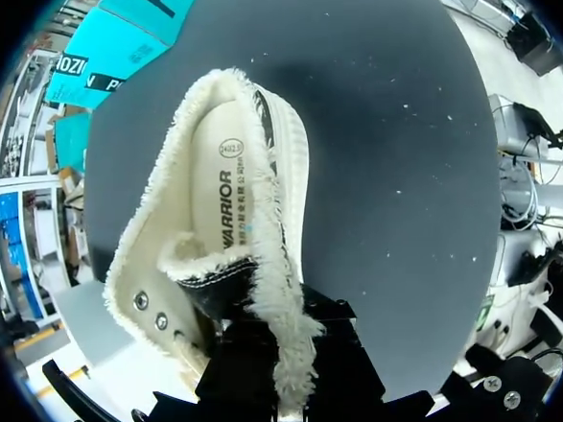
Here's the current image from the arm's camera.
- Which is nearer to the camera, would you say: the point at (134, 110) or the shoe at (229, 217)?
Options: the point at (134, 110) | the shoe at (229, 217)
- the shoe at (229, 217)
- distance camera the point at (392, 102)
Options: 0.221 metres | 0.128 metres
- 0.128 metres
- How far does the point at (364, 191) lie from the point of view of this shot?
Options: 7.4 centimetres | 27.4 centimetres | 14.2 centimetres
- 14.2 centimetres
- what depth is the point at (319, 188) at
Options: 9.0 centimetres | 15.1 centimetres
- 15.1 centimetres
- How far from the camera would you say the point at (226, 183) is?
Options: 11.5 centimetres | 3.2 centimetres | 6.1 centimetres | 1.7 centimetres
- 11.5 centimetres
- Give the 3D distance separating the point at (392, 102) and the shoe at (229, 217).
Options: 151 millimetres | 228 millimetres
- 151 millimetres
